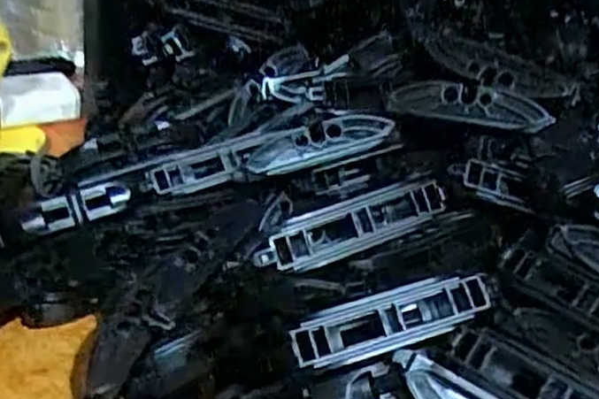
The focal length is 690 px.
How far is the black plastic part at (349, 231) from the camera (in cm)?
26.6
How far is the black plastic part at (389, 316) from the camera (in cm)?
24.6
